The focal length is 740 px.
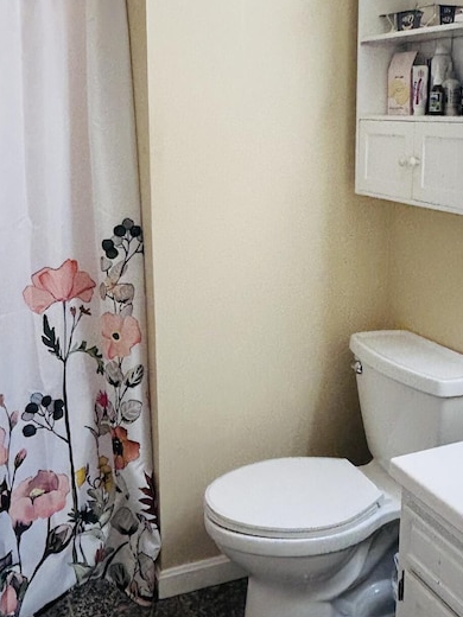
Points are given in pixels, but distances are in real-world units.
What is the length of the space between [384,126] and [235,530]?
112 centimetres

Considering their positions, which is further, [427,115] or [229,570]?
[229,570]

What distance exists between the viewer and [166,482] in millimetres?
2200

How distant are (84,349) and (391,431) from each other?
900 millimetres

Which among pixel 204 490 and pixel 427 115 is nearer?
pixel 427 115

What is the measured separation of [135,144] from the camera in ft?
6.69

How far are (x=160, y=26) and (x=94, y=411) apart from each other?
113cm

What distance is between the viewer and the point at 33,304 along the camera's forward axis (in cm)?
209

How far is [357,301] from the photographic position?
2.33 metres

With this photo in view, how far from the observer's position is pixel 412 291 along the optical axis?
2247 millimetres

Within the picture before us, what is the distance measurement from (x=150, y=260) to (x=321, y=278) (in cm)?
54

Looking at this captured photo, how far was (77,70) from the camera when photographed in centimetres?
200

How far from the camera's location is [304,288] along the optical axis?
88.2 inches

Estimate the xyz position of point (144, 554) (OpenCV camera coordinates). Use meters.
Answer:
(-0.25, 0.71, 2.24)

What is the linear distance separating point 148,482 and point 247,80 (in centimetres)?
119

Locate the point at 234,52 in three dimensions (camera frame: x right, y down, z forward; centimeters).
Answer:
(1, -70, 197)

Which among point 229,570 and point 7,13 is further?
point 229,570

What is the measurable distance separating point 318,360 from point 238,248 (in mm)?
463

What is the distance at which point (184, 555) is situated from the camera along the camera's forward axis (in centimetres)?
228

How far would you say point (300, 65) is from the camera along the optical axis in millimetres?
2062

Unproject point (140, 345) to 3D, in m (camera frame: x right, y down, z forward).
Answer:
(-0.26, 0.10, 2.15)
